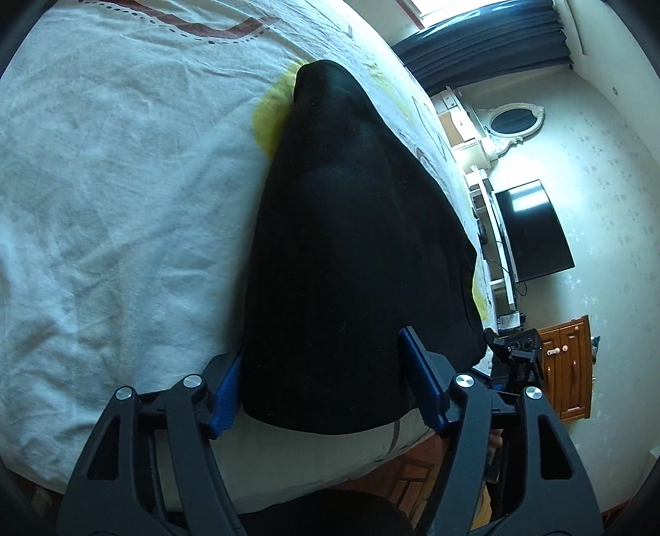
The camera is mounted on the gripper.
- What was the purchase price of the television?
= The photo does not show this.
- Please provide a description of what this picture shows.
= The picture shows a gripper holding the edge of a dark piece of fabric on a light patterned sheet, with furniture and a wall-side screen in the background.
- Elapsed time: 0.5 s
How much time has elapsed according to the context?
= 0.5 s
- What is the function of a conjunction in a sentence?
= A conjunction joins words, phrases or clauses together.
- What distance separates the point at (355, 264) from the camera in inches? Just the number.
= 4.5
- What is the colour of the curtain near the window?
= Dark blue.
